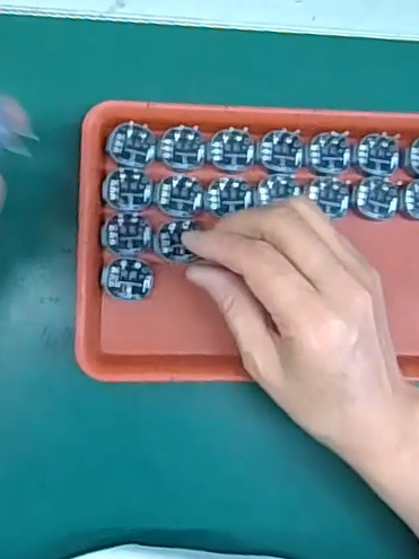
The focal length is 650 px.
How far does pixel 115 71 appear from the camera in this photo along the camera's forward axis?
0.513 m

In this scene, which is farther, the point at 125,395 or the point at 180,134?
the point at 125,395

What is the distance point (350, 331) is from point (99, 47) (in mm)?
328

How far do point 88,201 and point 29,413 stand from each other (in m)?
0.147

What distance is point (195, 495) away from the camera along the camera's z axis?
0.424m

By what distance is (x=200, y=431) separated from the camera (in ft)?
1.410

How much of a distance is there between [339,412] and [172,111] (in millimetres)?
188

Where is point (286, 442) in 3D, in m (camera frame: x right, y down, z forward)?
(0.048, 0.100, 0.417)

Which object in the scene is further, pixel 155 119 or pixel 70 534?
pixel 70 534

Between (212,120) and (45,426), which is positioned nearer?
(212,120)

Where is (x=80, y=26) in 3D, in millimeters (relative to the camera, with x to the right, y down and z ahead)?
(-101, -199, 492)

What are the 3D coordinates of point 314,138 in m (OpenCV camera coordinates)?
(0.063, -0.085, 0.387)

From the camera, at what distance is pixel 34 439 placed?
0.417m

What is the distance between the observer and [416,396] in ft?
1.127

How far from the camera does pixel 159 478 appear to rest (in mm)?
426

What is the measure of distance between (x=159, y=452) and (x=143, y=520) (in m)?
0.041

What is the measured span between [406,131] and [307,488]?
22.3cm

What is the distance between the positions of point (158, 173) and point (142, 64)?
0.179 meters

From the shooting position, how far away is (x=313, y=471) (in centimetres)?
40.9

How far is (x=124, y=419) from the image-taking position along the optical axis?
1.411 feet

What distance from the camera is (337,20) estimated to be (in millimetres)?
398
